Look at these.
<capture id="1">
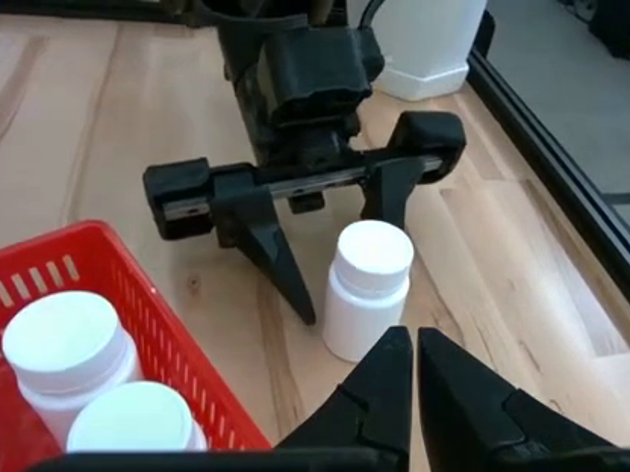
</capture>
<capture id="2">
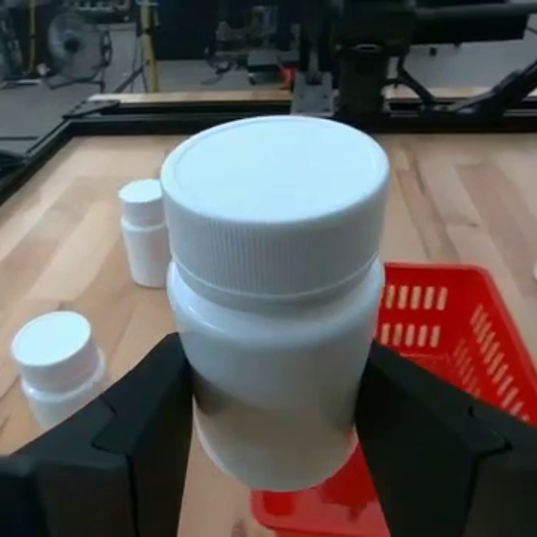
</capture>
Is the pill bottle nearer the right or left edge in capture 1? Left.
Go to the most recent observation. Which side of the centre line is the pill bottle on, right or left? Left.
